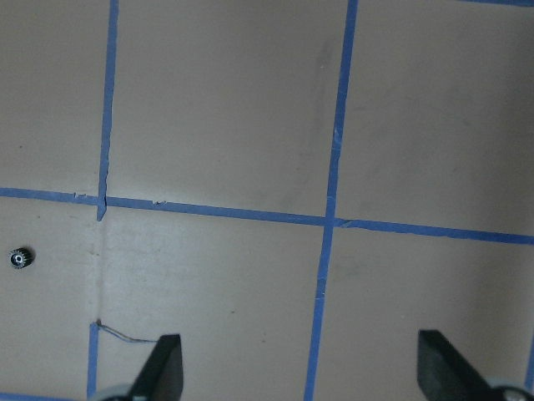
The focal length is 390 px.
The side-to-side move that centers the gripper on the small black toothed bearing gear is 281 mm to the left.
The forward offset of the small black toothed bearing gear from the gripper's fingertips along the approach axis is 256 mm.
